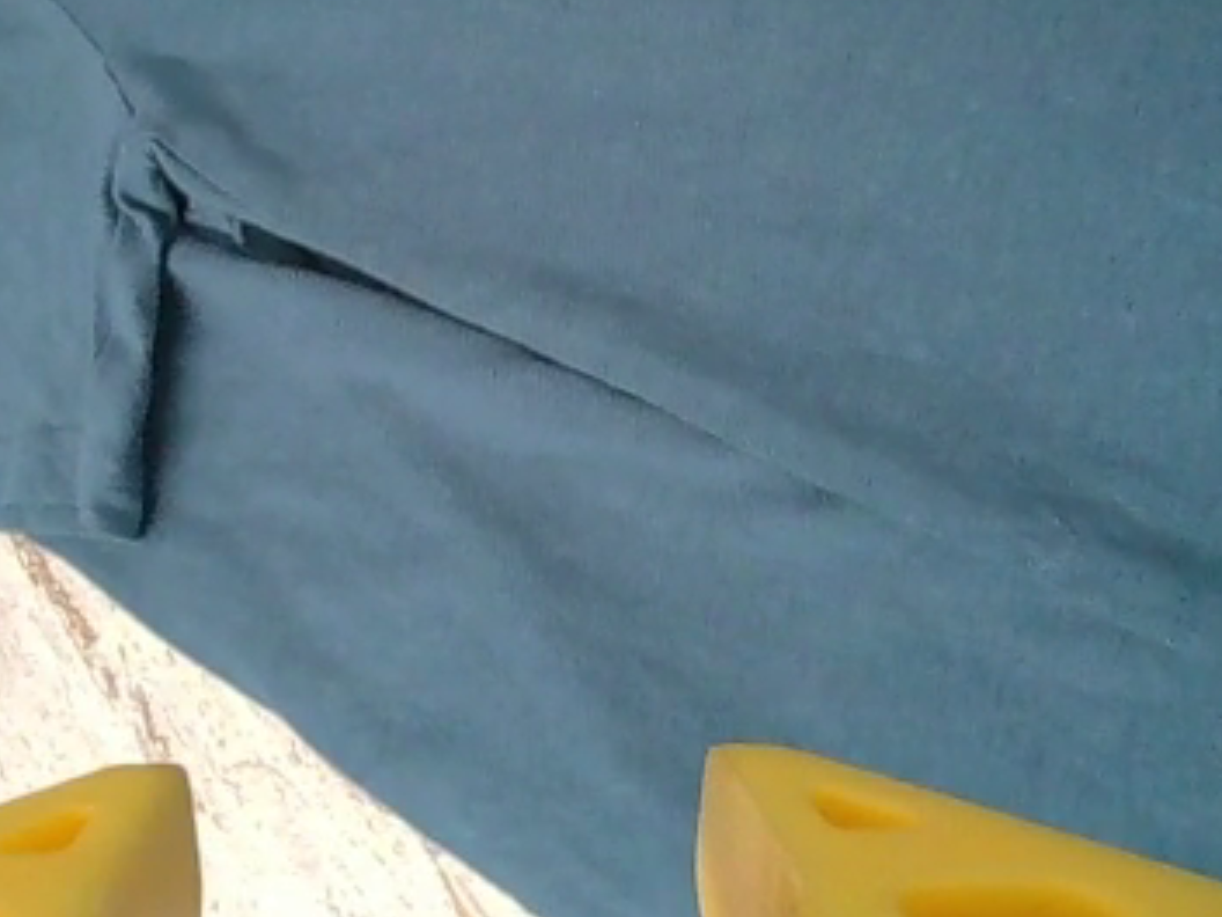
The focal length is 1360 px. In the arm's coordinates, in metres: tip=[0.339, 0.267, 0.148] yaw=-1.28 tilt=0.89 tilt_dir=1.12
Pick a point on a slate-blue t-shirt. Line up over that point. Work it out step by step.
Slate-blue t-shirt: at (775, 98)
Where the gripper would land: (1075, 627)
Error right in the picture ≈ -0.040 m
Error up in the picture ≈ 0.083 m
Picture right, in the arm's axes = (cos(yaw), sin(yaw)) = (cos(-1.28), sin(-1.28)) = (0.287, -0.958)
Picture up, in the arm's axes = (-sin(yaw), cos(yaw)) = (0.958, 0.287)
Move = error right * picture right + error up * picture up = -0.040 * (0.287, -0.958) + 0.083 * (0.958, 0.287) = (0.068, 0.062) m
Goal = tip + move = (0.339, 0.267) + (0.068, 0.062) = (0.407, 0.329) m
Length of the move = sqrt(0.068^2 + 0.062^2) = 0.092 m
Lined up before moving (within 0.02 m)? 0.092 >= 0.02, so no
